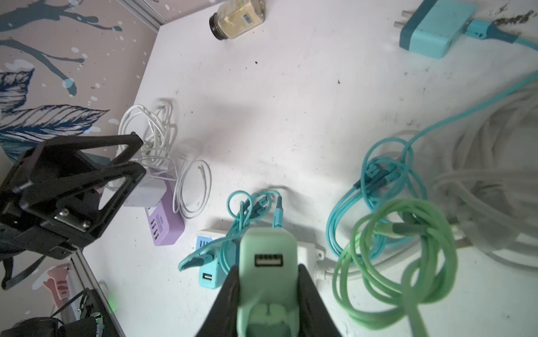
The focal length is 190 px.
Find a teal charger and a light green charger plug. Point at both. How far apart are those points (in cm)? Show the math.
Teal charger: pixel (438, 22), depth ~ 18.1 cm
Light green charger plug: pixel (268, 309), depth ~ 7.4 cm
Difference across the image ~ 24.4 cm
Depth difference = 18.1 - 7.4 = 10.7 cm
Distance = sqrt(difference across the image**2 + depth difference**2) = sqrt(24.4**2 + 10.7**2) = 26.6 cm
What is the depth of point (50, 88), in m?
0.499
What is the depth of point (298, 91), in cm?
28.0
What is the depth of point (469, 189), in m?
0.149
